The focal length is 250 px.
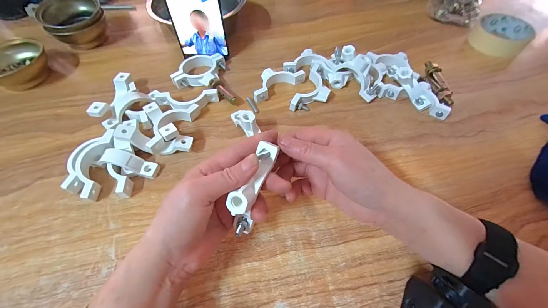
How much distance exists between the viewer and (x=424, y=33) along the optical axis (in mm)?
470

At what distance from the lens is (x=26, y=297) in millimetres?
236

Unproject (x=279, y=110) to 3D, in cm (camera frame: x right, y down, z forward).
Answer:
(0.9, -6.4, 36.3)

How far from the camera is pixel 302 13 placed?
0.516 meters

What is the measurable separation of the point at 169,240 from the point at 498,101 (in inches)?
18.71

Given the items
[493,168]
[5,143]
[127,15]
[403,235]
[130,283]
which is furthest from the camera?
[127,15]

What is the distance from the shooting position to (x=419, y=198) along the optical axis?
19.7 centimetres

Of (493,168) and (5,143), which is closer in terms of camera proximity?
(493,168)

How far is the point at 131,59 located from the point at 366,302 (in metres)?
0.513

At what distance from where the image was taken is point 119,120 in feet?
1.127

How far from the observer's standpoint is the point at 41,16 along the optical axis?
0.420 meters

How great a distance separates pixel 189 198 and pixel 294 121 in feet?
0.692

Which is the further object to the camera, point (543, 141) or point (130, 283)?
point (543, 141)

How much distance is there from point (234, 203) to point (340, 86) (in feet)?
0.882

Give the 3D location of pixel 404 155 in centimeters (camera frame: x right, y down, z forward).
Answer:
(16.7, 0.2, 31.5)

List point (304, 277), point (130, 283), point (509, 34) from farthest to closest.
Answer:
point (509, 34), point (304, 277), point (130, 283)

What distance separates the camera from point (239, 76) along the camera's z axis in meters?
0.407

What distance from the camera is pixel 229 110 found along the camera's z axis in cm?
36.5

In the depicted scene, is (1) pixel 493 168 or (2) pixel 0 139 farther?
(2) pixel 0 139

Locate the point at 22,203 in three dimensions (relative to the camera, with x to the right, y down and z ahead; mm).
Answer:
(-294, 58, 288)

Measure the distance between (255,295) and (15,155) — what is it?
363mm

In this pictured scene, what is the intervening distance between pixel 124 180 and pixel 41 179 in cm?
12.1

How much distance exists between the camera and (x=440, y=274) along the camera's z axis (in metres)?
0.203
